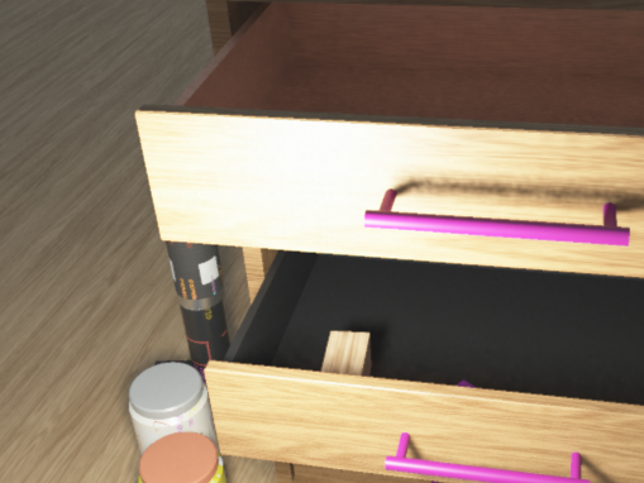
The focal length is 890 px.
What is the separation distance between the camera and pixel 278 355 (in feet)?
2.857

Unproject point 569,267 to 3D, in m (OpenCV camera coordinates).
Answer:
(0.156, 0.016, 0.553)

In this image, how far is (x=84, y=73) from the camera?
219.3 cm

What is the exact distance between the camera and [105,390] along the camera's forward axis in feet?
4.053

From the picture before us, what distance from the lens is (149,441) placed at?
100.1 cm

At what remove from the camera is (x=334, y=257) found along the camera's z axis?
3.296 ft

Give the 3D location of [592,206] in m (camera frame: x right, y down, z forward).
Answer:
(0.162, -0.021, 0.526)

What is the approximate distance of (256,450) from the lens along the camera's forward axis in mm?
757

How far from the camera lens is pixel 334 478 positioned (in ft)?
3.307

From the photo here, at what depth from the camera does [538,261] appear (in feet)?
1.825

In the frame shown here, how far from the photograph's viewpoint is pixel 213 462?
0.935 m
